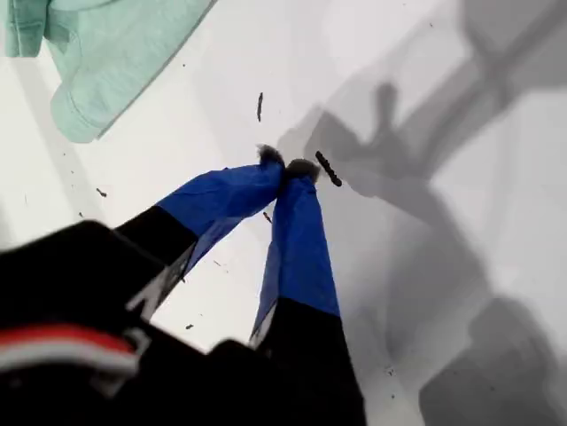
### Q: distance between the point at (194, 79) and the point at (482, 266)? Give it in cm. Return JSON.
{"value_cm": 15.9}

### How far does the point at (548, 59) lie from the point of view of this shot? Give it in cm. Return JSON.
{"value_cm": 13.5}

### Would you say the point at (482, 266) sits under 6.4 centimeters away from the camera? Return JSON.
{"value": false}

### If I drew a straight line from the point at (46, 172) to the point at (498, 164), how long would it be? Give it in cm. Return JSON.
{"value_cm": 30.5}

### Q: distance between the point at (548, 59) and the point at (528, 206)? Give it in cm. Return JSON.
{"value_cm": 4.7}

